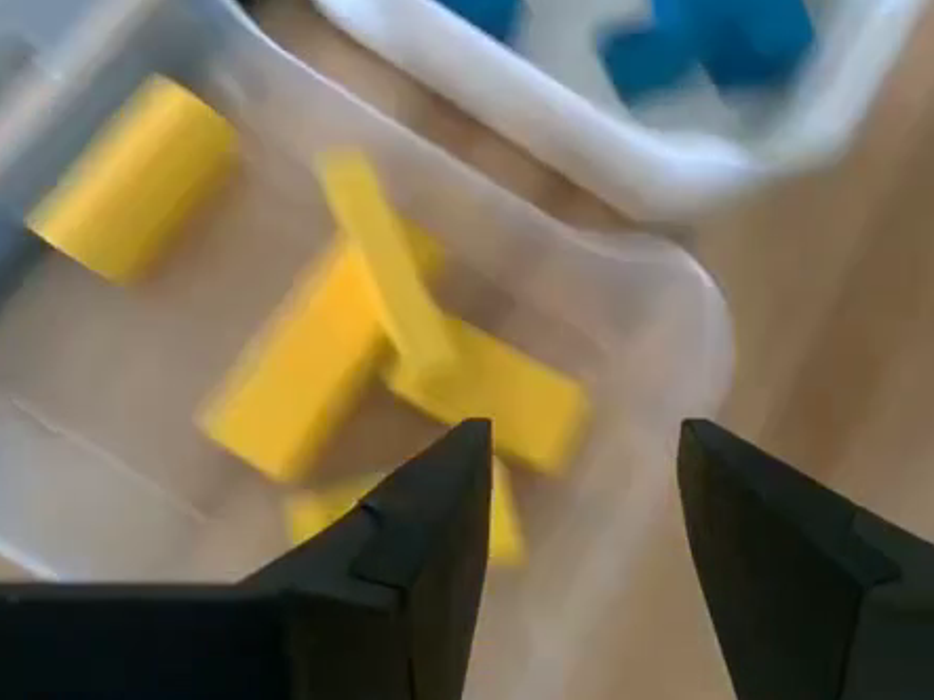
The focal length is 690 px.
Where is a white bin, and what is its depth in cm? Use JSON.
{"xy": [667, 171], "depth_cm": 20.6}
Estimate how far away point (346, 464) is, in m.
0.222
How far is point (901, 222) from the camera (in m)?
0.271
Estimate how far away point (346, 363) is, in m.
0.210
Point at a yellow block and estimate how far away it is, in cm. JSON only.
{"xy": [142, 178], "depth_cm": 20.2}
